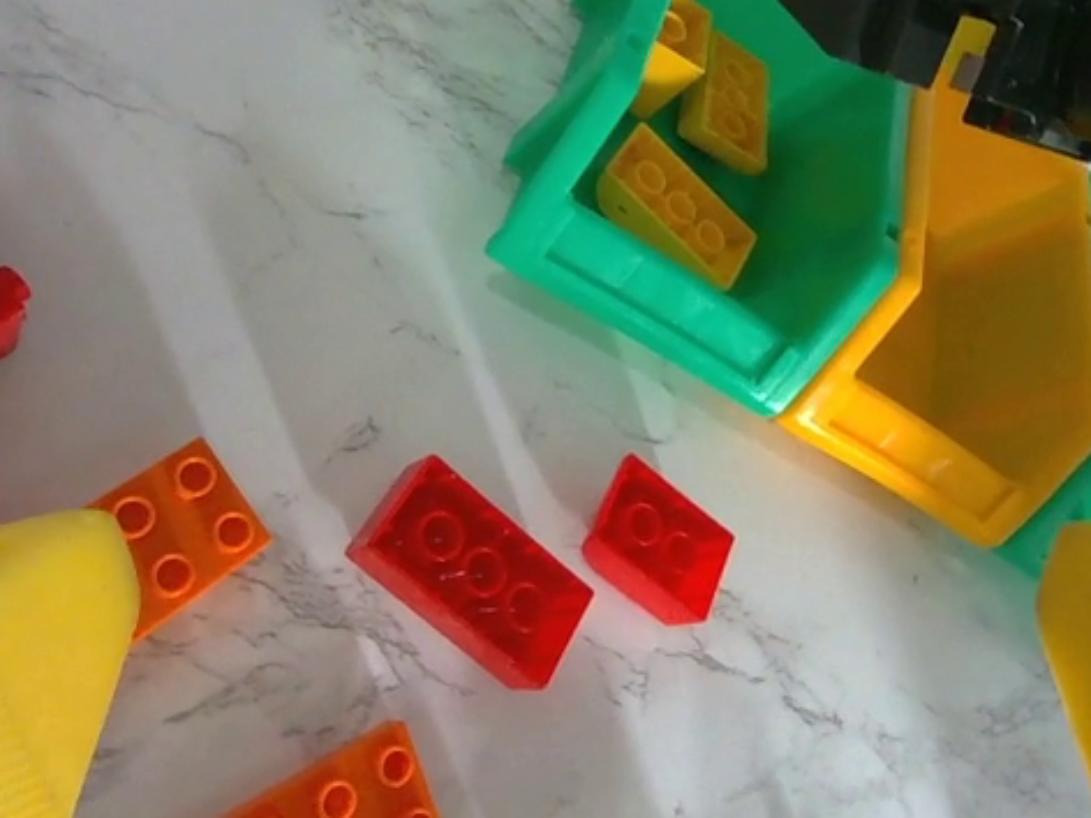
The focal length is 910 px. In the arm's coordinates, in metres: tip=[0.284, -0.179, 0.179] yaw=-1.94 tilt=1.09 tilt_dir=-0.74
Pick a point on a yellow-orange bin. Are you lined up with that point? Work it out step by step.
Yellow-orange bin: at (997, 287)
Where the gripper would land if it went straight down: (197, 646)
Gap right in the picture ≈ 0.316 m
Gap up in the picture ≈ 0.169 m
Picture right, in the arm's axes = (cos(yaw), sin(yaw)) = (cos(-1.94), sin(-1.94)) = (-0.361, -0.933)
Picture up, in the arm's axes = (-sin(yaw), cos(yaw)) = (0.933, -0.361)
Move = gap right × picture right + gap up × picture up = 0.316 × (-0.361, -0.933) + 0.169 × (0.933, -0.361) = (0.044, -0.356) m
New position = tip + move = (0.284, -0.179) + (0.044, -0.356) = (0.328, -0.535) m
Length of the move = √(0.044² + (-0.356)²) = 0.359 m
Lined up (within 0.02 m)? 0.359 ≥ 0.02, so no
